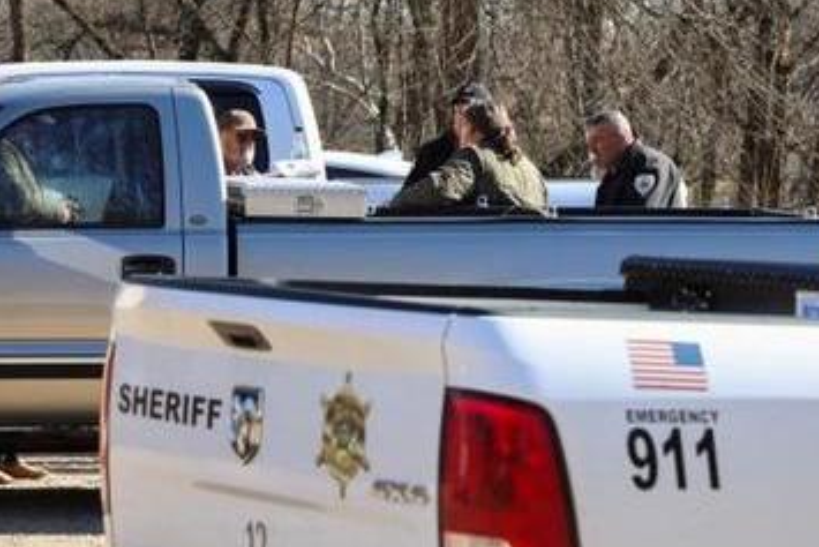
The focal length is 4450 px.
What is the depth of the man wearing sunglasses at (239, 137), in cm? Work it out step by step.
Endpoints: (237, 108), (243, 175)
True span ≈ 34.6 cm
Span in pixels = √((243 − 237)² + (175 − 108)²) = 67 px
Depth = focal length × true span ÷ span in pixels = 4450 × 34.6 ÷ 67 = 2298.1 cm
